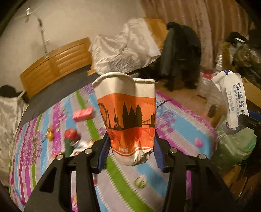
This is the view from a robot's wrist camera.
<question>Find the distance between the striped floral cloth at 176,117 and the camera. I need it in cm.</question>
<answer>Roughly 41.5 centimeters.</answer>
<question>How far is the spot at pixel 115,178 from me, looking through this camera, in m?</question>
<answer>Roughly 0.265 meters.</answer>
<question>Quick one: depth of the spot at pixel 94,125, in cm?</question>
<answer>Roughly 48.2 centimeters.</answer>
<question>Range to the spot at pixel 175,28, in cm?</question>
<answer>Roughly 79.0 centimeters.</answer>
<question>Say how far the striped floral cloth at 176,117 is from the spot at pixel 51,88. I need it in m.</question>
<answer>Roughly 1.590 meters.</answer>
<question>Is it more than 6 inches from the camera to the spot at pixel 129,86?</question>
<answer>No.</answer>
